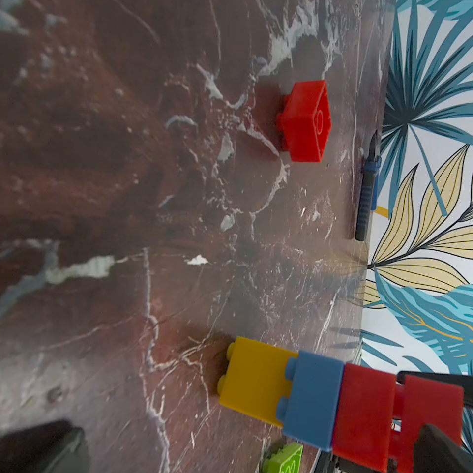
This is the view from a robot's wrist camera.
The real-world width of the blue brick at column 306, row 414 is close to 0.7 inches.
